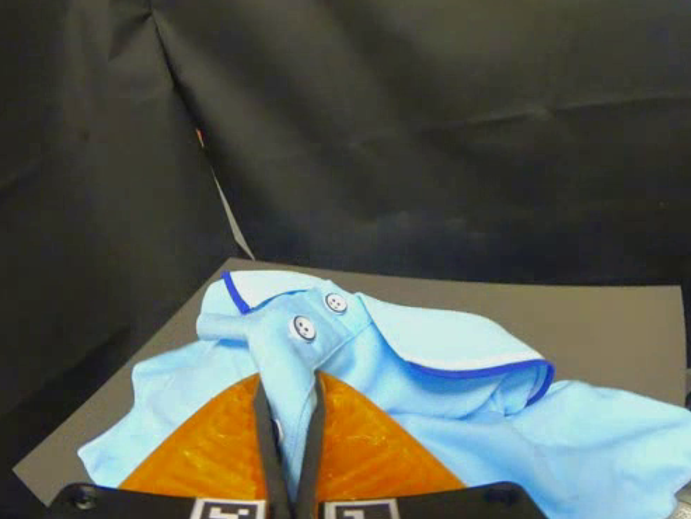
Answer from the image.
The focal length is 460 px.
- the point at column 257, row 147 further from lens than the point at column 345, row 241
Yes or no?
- No.
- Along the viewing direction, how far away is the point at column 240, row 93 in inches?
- 28.1 in.
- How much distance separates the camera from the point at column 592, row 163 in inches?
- 26.4 in.
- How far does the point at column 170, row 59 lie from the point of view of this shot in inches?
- 26.3 in.
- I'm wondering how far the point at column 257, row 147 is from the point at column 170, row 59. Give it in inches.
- 9.4 in.
